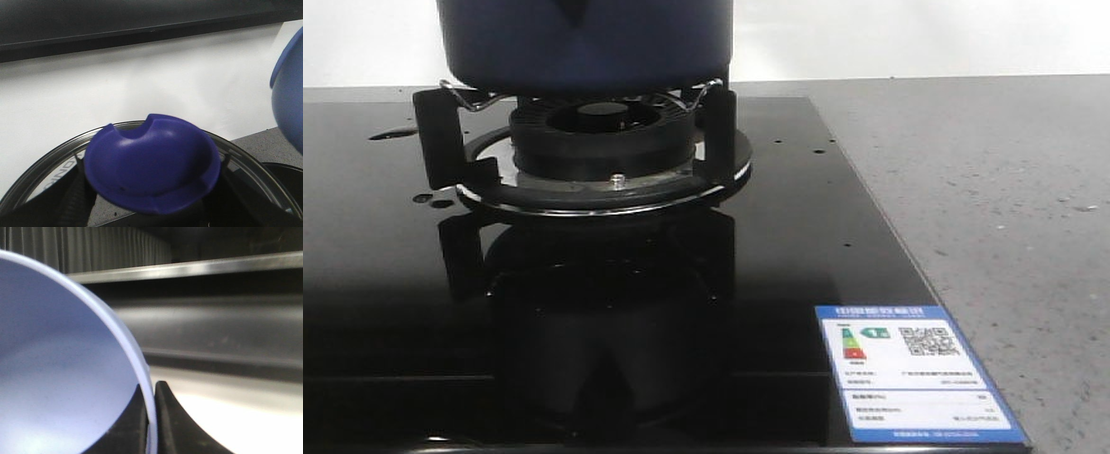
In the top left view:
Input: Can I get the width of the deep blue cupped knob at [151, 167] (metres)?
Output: around 0.054 m
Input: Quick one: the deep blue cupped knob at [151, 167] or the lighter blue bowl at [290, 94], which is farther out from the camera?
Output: the lighter blue bowl
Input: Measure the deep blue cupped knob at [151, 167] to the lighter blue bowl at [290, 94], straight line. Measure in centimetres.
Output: around 17.8 cm
